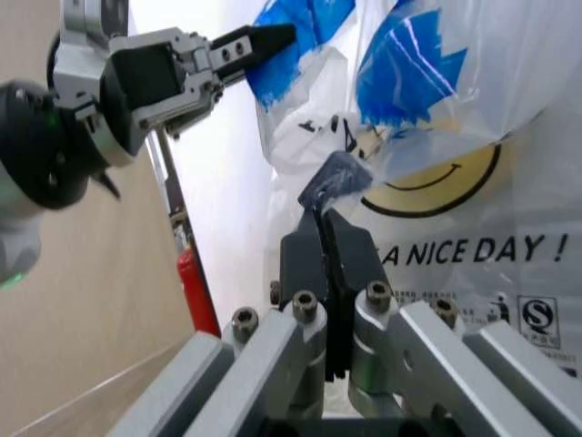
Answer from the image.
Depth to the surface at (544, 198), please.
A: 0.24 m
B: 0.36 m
A
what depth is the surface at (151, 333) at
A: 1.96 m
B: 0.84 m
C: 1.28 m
A
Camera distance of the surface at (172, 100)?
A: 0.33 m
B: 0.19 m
B
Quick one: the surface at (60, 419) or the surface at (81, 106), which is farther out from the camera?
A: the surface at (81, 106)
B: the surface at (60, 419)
B
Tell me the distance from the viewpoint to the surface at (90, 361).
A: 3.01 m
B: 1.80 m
B
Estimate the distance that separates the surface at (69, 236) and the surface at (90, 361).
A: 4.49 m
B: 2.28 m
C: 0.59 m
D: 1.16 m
C
